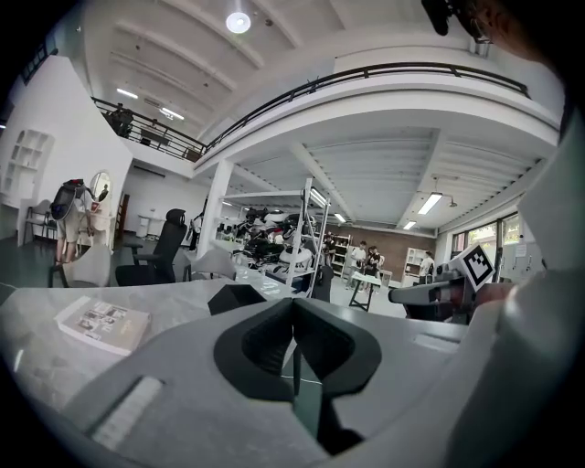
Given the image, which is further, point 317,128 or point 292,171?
point 292,171

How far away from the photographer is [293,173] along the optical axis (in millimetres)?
3278

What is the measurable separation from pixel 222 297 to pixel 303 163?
245.0 cm

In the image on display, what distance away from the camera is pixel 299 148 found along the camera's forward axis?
2.07 m

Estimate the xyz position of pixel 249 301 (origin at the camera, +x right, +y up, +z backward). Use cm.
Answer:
(-21.0, -34.5, -62.4)

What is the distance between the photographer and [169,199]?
4055 millimetres

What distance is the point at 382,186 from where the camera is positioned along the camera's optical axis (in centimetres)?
279.7

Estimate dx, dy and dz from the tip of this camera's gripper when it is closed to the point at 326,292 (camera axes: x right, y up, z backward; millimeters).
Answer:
(369, -609, -1278)

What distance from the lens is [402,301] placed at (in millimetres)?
172

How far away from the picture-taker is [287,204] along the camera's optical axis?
219.4 cm

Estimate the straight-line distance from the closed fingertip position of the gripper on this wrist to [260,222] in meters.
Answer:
1.57

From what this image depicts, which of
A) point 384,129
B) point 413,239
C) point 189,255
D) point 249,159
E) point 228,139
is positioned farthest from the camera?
point 413,239

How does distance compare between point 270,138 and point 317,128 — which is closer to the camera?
point 317,128

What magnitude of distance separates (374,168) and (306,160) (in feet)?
4.25

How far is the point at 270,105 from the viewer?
2314 millimetres

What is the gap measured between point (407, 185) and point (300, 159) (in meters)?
2.31

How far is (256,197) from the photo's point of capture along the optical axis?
208.2 cm

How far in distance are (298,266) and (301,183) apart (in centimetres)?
289.8

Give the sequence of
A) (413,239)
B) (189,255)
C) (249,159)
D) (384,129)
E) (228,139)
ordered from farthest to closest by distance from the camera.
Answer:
(413,239)
(189,255)
(249,159)
(228,139)
(384,129)

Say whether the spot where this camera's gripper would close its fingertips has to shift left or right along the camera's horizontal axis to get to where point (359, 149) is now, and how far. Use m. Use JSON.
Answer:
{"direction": "right", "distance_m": 1.075}

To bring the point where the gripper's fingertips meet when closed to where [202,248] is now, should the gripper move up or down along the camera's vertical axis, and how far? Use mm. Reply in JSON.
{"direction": "down", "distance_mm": 281}

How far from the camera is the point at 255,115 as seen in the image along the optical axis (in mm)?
2525

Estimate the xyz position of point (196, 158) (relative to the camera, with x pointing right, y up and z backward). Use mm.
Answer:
(-3488, 2666, -4120)

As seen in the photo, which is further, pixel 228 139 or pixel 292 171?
pixel 292 171

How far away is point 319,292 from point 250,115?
3772mm

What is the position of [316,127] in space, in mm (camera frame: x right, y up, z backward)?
(293, 1216, -1380)

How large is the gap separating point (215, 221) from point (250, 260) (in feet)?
4.77
